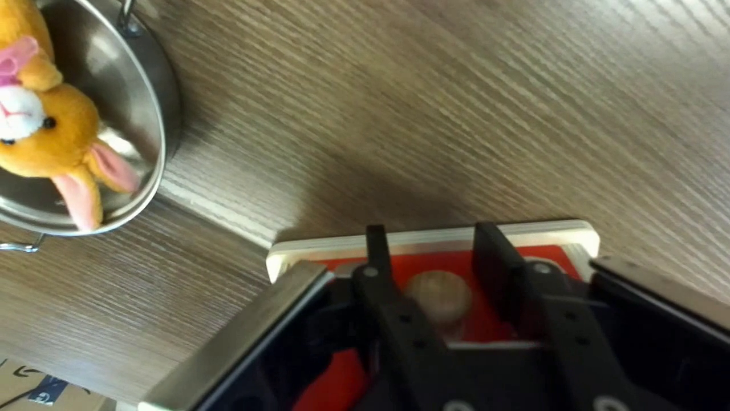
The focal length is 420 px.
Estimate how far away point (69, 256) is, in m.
0.213
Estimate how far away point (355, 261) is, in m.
0.183
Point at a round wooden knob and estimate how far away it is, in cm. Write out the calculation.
Pixel: (438, 294)
Opposite edges: (421, 272), (463, 318)
Size in the image = sqrt((463 - 421)**2 + (318 - 272)**2) = 62 px
Physical size ~ 2.4 cm
Distance = focal length * physical size / size in the image = 420 * 2.4 / 62 = 16.3 cm
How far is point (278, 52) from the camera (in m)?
0.162
